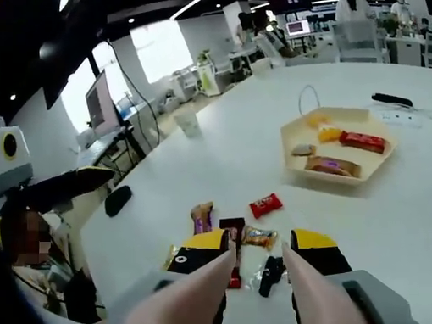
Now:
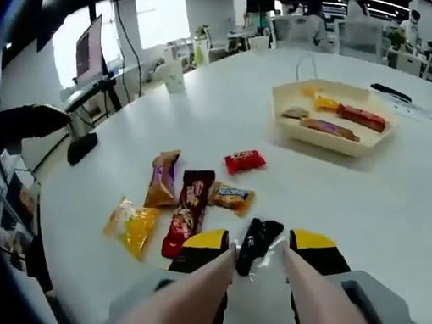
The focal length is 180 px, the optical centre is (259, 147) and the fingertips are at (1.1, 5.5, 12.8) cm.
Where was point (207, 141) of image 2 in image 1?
[232, 188]
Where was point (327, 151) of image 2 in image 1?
[334, 184]
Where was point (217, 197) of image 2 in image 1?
[249, 238]
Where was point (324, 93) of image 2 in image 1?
[326, 124]
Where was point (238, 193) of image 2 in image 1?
[264, 234]
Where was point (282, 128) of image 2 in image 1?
[292, 172]
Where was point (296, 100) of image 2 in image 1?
[303, 133]
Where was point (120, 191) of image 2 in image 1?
[166, 240]
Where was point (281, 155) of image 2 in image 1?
[295, 194]
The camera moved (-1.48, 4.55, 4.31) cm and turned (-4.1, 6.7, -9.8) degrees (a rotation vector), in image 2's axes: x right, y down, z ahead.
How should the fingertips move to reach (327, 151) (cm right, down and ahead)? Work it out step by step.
In image 1: (334, 184)
Lens distortion: too large to triangulate
Estimated depth ~ 21.0 cm
Right of the camera ~ 8.3 cm
Down from the camera ~ 0.5 cm
Offset = (right, down, depth) - fingertips = (8.3, 0.5, 21.0) - (1.1, 5.5, 12.8) = (7.2, -5.0, 8.2) cm
Between the fingers? no
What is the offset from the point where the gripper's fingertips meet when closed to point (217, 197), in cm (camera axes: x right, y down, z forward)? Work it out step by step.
In image 1: (249, 238)
Lens distortion: too large to triangulate
Estimated depth ~ 16.1 cm
Right of the camera ~ -4.0 cm
Down from the camera ~ 4.7 cm
Offset = (right, down, depth) - fingertips = (-4.0, 4.7, 16.1) - (1.1, 5.5, 12.8) = (-5.1, -0.8, 3.3) cm
Between the fingers? no
